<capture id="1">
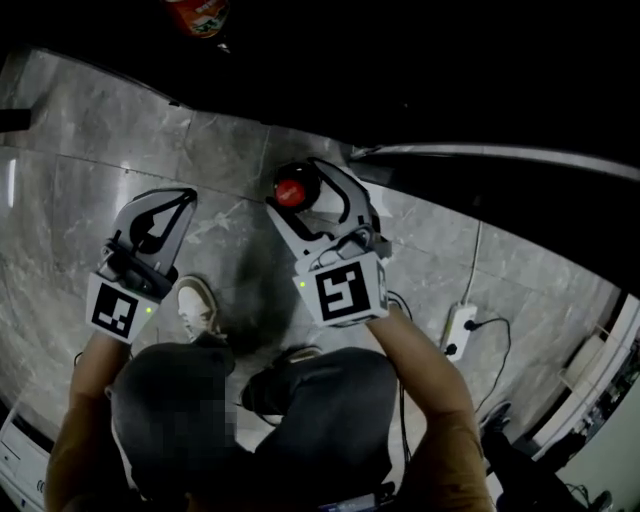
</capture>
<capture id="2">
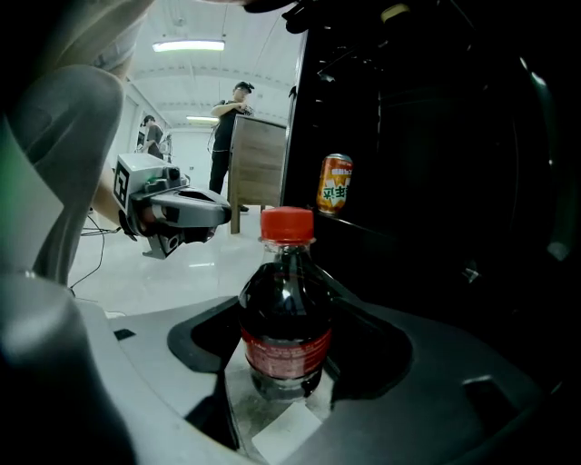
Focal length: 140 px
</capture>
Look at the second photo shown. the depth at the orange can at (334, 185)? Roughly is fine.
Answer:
0.26m.
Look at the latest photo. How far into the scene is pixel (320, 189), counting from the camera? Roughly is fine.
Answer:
0.28m.
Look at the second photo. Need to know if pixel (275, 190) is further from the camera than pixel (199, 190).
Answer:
Yes.
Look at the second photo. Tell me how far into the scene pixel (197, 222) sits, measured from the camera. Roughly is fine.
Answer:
0.14m.
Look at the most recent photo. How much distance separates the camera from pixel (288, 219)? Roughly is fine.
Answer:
0.09m.
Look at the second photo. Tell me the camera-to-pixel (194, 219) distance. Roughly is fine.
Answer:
0.14m.
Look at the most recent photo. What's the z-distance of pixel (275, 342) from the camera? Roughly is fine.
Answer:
0.07m.
